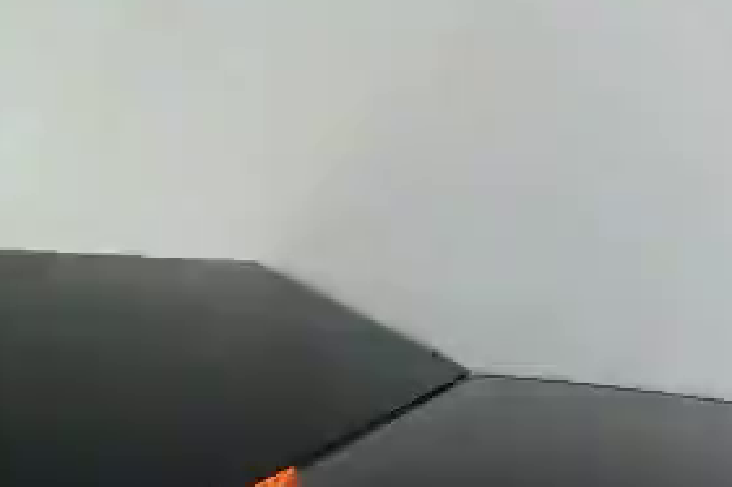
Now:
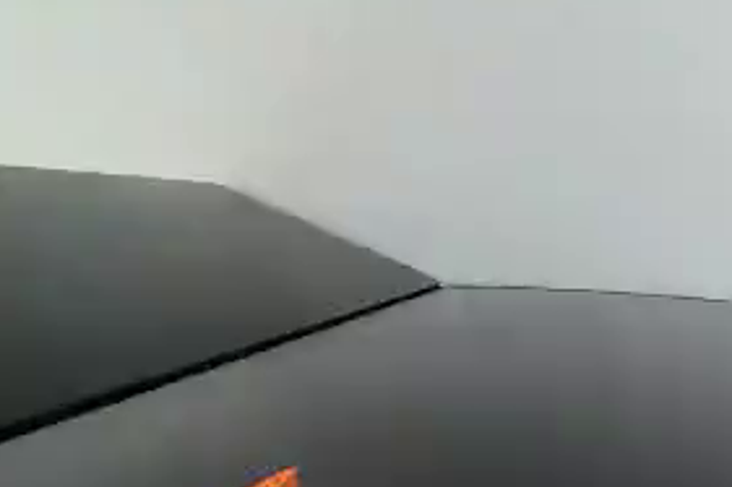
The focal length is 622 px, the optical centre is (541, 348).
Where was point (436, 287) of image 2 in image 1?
[465, 378]
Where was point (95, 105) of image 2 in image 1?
[143, 179]
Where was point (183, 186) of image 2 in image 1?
[225, 267]
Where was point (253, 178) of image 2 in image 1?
[291, 258]
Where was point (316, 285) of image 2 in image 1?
[353, 380]
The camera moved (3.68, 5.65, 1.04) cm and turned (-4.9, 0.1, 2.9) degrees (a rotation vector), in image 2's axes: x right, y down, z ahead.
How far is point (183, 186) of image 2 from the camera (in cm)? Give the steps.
Same point in image 1: (225, 267)
Lens distortion: small
Without the rotation = (225, 267) rotated by (4.9, -0.1, -2.9) degrees = (214, 229)
Parallax in y = 229 - 186 = 43 px
Pixels from centre = 229 - 348 = -119 px
Depth = (focal length * move down - pixels from centre * move ahead) / parallax = (622 * 5.65 - (-119) * 1.04) / 43 = (3514.3 - (-123.76)) / 43 = 3638.06 / 43 = 84.6 cm
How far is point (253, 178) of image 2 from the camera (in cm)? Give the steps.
Same point in image 1: (291, 258)
Lens distortion: small
Without the rotation = (291, 258) rotated by (4.9, -0.1, -2.9) degrees = (280, 216)
Parallax in y = 216 - 178 = 38 px
Pixels from centre = 216 - 348 = -132 px
Depth = (focal length * move down - pixels from centre * move ahead) / parallax = (622 * 5.65 - (-132) * 1.04) / 38 = (3514.3 - (-137.28)) / 38 = 3651.58 / 38 = 96.1 cm
